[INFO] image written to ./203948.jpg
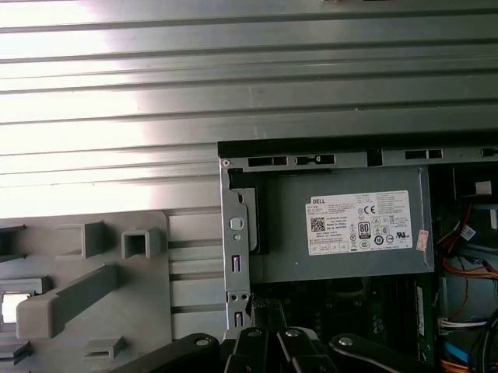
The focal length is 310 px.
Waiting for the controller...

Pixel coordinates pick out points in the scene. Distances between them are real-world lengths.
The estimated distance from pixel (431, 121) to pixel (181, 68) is 32.4 centimeters.
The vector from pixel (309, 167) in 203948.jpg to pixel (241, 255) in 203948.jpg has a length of 7.7 centimeters.
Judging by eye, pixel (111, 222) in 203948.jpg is 37.2 centimeters from the camera.
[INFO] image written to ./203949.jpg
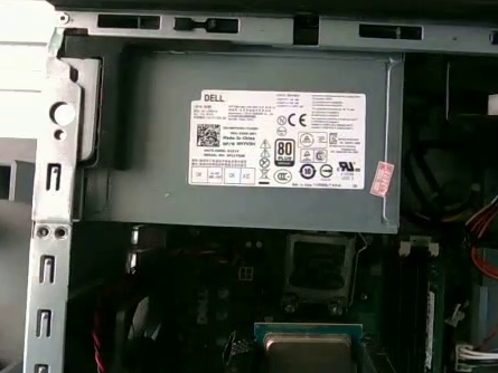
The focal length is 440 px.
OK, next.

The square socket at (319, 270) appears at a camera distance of 31.7 centimeters.
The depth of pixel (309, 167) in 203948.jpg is 21.5 centimeters.
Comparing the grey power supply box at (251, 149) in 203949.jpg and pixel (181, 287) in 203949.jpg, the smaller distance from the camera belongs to the grey power supply box at (251, 149) in 203949.jpg.
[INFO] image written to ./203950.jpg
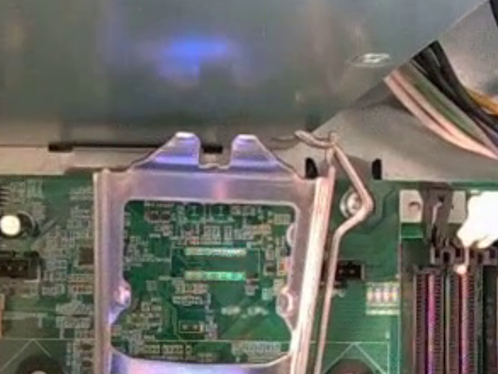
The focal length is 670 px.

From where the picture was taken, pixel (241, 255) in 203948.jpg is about 20.7 centimeters away.
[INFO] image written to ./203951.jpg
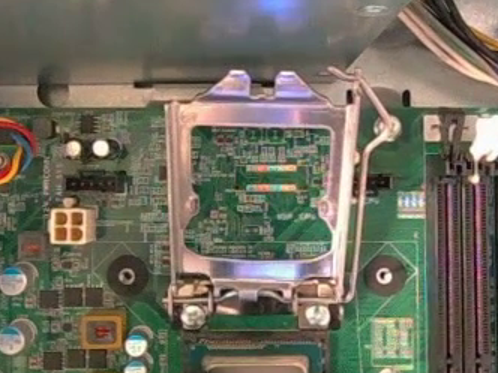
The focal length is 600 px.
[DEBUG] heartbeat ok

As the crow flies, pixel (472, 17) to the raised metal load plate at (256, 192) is 8.9 centimeters.
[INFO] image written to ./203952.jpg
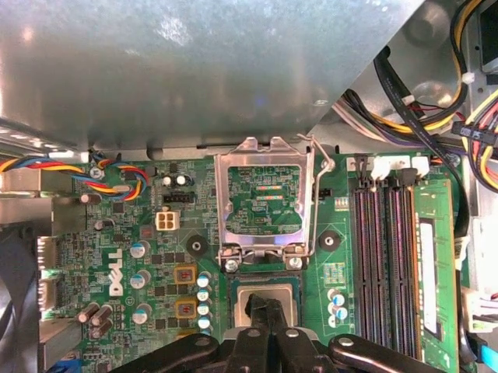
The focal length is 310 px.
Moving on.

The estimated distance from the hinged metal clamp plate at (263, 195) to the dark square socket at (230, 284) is 5.4 centimeters.
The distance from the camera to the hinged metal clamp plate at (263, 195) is 17.8 centimeters.
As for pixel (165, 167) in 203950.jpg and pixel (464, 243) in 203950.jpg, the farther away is pixel (464, 243) in 203950.jpg.
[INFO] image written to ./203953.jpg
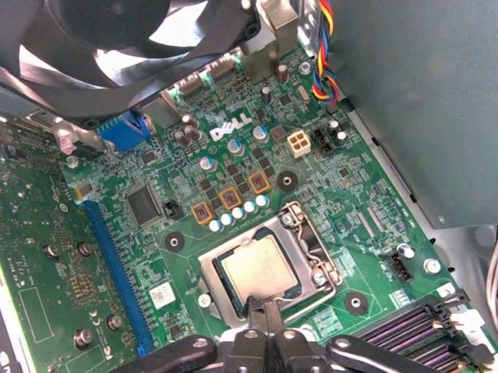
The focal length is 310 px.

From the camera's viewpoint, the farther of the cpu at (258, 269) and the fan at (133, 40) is the cpu.
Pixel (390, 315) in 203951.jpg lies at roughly 17.7 centimeters from the camera.
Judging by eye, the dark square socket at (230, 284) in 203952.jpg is 17.2 centimeters from the camera.
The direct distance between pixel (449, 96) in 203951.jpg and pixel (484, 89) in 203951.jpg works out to 1.1 centimeters.
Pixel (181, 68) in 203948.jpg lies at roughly 38.5 centimeters from the camera.
